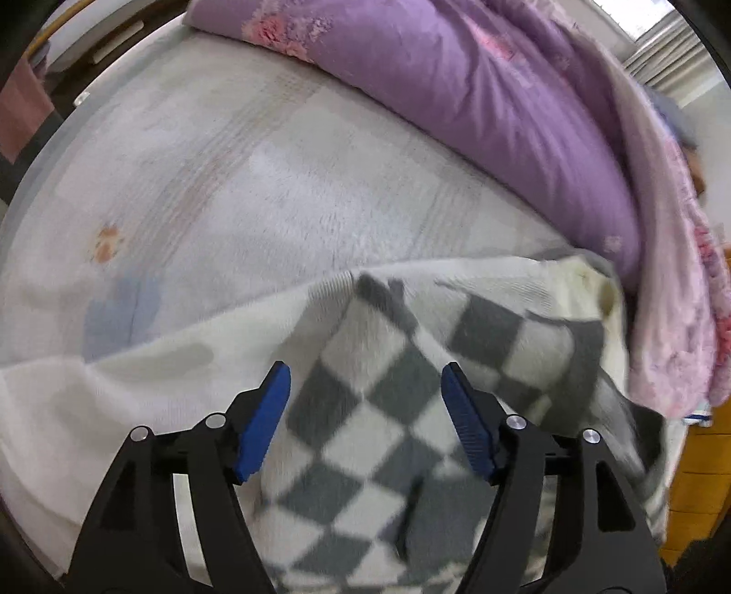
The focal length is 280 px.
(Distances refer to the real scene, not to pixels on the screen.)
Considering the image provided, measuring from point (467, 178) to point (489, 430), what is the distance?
0.267m

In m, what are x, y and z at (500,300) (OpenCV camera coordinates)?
(0.117, 0.005, 0.220)

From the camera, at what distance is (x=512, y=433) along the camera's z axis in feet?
0.219

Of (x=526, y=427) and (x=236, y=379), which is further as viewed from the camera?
(x=236, y=379)

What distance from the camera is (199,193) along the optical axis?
0.199 metres

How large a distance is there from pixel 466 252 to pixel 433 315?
78 mm

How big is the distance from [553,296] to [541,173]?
14.1cm

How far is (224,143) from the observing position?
21.0 cm

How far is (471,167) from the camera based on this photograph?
273 mm

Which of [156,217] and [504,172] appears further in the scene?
[504,172]

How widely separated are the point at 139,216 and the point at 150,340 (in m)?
0.112

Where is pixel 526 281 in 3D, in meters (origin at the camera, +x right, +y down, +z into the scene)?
(0.151, -0.013, 0.232)

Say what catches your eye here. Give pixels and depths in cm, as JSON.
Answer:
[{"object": "pale bedsheet", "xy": [274, 183], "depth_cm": 21.5}]

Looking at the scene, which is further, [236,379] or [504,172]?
[504,172]

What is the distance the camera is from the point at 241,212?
8.08 inches

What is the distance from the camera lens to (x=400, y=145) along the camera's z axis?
25.1 cm

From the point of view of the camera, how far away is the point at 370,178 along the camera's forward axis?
0.776 feet

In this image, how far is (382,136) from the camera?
248 millimetres
